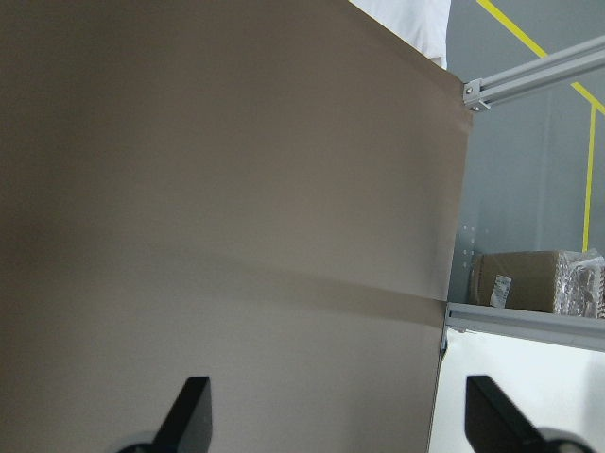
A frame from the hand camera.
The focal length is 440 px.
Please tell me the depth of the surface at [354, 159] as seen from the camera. Approx. 45.2 centimeters
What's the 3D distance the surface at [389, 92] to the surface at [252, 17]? Approx. 16.8 centimeters
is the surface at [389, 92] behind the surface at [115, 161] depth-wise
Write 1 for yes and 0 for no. 1
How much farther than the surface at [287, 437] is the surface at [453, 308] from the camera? Approx. 10.3 centimeters
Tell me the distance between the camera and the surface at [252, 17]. Approx. 39.6 centimeters
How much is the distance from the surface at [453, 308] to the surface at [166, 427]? Approx. 45.7 centimeters
